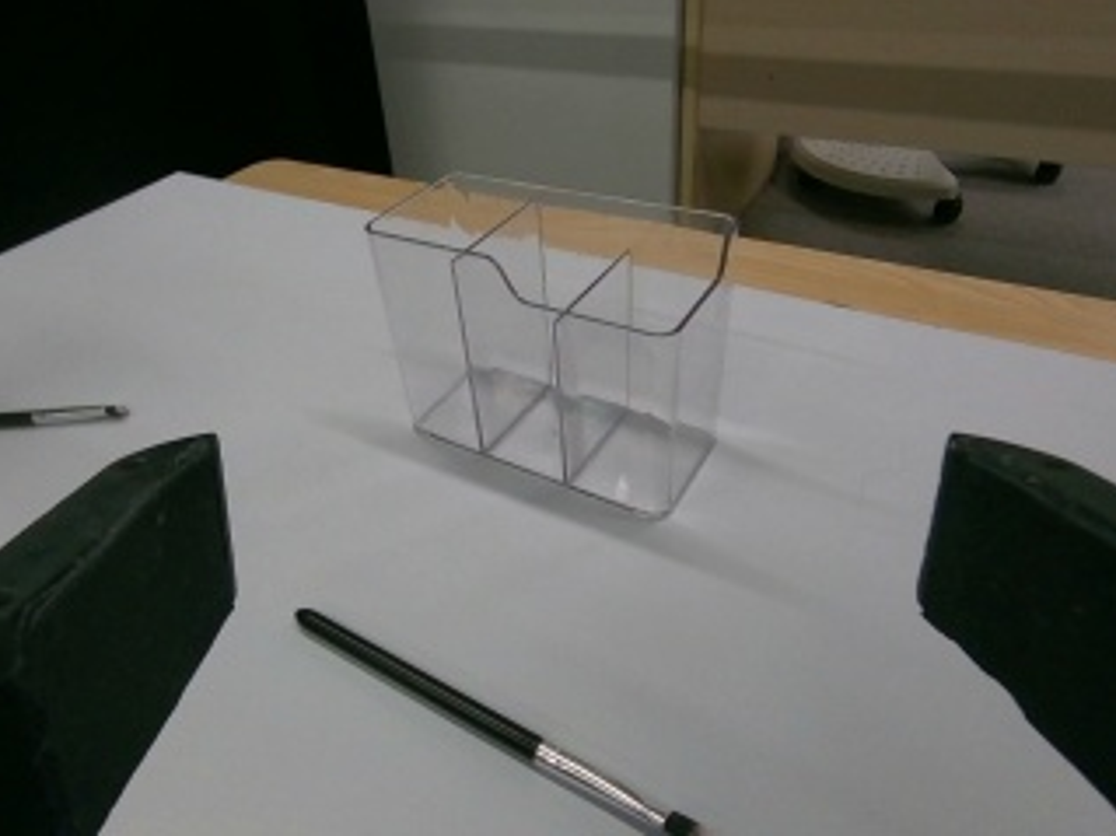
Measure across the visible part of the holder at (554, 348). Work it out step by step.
Actual size ≈ 11.3 cm
Edges: (520, 468), (562, 191)
Size in the image = √((562 − 520)² + (468 − 191)²) = 280 px
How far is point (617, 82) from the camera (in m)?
1.45
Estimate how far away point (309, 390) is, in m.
0.39
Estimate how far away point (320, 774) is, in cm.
22.7
